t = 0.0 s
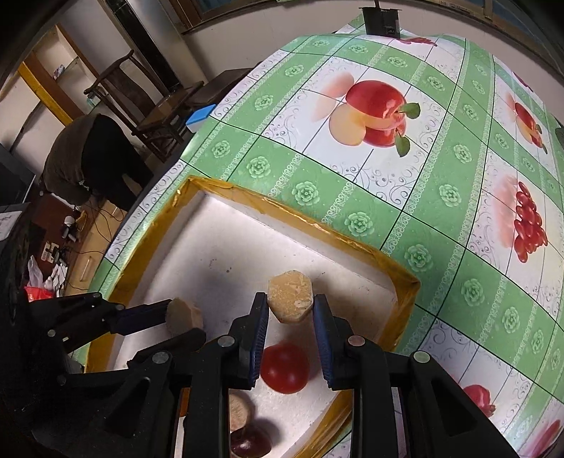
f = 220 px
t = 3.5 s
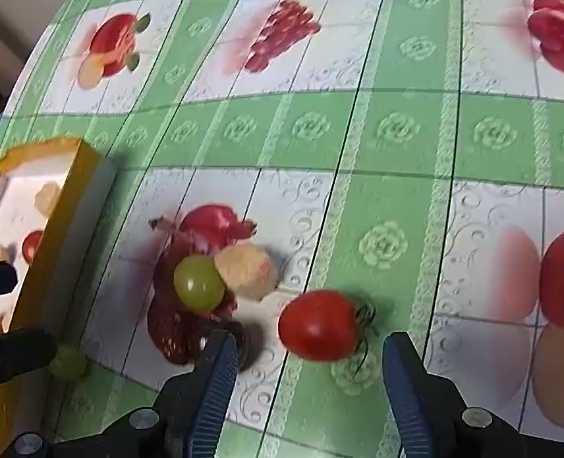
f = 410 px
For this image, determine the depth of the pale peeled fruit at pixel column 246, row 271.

The pale peeled fruit at pixel column 246, row 271 sits about 187 mm away.

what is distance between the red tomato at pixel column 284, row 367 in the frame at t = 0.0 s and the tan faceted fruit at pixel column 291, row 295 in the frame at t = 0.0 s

Somewhere around 41 mm.

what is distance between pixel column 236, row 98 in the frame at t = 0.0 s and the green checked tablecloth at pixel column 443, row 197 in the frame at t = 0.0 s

Close to 230 mm.

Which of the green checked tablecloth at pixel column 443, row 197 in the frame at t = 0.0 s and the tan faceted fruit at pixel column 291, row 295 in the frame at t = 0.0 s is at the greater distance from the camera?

The green checked tablecloth, I'd say.

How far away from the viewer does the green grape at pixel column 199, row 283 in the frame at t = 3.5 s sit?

It's 191 mm away.

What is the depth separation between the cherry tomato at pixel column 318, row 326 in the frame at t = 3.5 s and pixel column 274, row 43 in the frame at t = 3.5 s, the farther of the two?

136 mm farther.

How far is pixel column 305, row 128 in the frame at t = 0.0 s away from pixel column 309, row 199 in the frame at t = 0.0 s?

Looks like 68 mm.

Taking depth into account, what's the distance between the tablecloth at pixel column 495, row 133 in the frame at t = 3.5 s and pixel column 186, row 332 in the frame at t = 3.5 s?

Around 184 mm, point to point.

